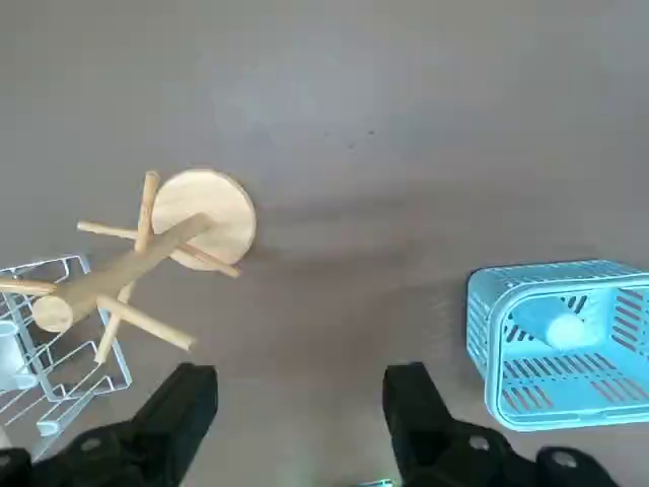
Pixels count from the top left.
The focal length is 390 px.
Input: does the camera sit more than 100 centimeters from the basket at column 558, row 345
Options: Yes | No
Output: No
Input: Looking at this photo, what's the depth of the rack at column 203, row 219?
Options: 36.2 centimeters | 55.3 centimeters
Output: 55.3 centimeters
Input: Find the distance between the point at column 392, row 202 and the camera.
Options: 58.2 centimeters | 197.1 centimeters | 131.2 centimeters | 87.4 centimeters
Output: 58.2 centimeters
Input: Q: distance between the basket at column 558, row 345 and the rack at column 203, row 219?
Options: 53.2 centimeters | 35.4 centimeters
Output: 53.2 centimeters
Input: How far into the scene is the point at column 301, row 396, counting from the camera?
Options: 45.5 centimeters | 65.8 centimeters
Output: 65.8 centimeters
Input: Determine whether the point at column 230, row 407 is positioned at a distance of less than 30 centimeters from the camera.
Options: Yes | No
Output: No
